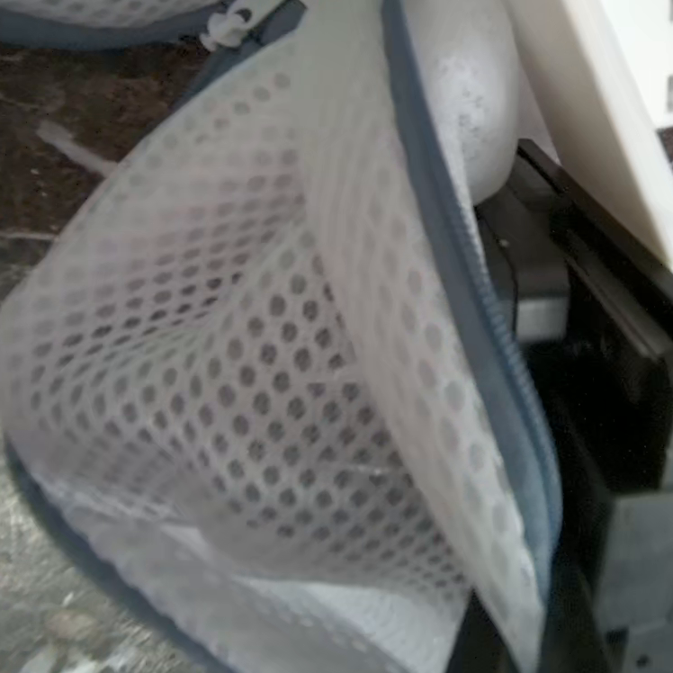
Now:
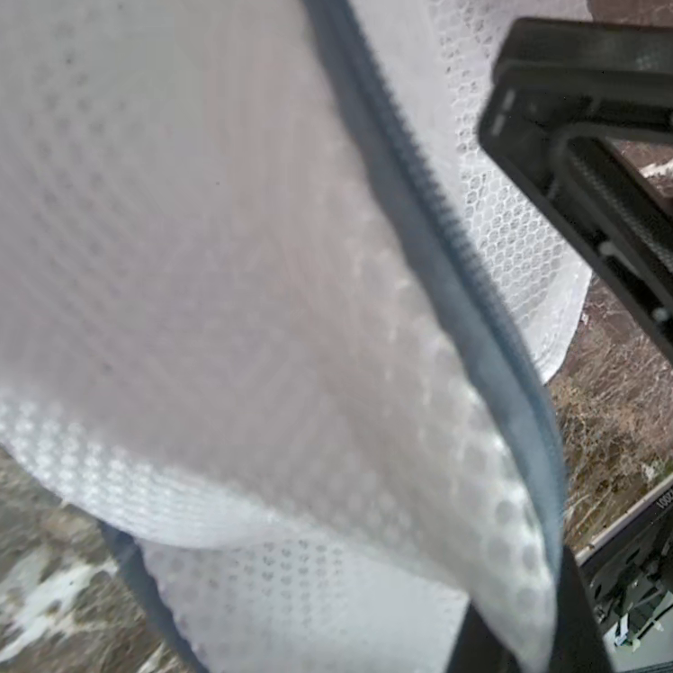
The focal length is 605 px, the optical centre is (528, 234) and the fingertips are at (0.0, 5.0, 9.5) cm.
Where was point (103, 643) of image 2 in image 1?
out of view
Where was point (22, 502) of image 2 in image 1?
[27, 604]
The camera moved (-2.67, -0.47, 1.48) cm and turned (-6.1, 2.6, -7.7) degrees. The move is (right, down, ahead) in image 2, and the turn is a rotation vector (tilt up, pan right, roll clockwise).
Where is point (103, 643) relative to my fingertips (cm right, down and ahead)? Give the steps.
Match in image 1: out of view, so can't triangulate
Estimated depth ≈ 16.4 cm
Right of the camera ≈ -11.6 cm
Down from the camera ≈ 10.4 cm
From the fingertips = (right, down, depth) - fingertips = (-11.6, 10.4, 16.4) - (0.0, 5.0, 9.5) = (-11.6, 5.4, 6.9) cm
If I closed now, would that point be between the fingertips? no
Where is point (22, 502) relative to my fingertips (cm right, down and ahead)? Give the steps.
Match in image 1: (27, 604)
Lens distortion: small
Corrected for the turn = (27, 604) rotated by (6.1, -2.6, 7.7) degrees = (-34, 464)
Parallax in x = -34 - 22 = -56 px
Pixels from centre = -34 - 528 = -562 px
Depth = (focal length · move right - pixels from centre · move ahead) / parallax = (605 · (-2.67) - (-562) · 1.48) / (-56) = (-1615.35 - (-831.76)) / (-56) = -783.59 / (-56) = 14.0 cm
Right of the camera ≈ -11.7 cm
Down from the camera ≈ 5.9 cm
From the fingertips = (right, down, depth) - fingertips = (-11.7, 5.9, 14.0) - (0.0, 5.0, 9.5) = (-11.7, 0.9, 4.5) cm
If I closed now, would that point be between the fingertips? no
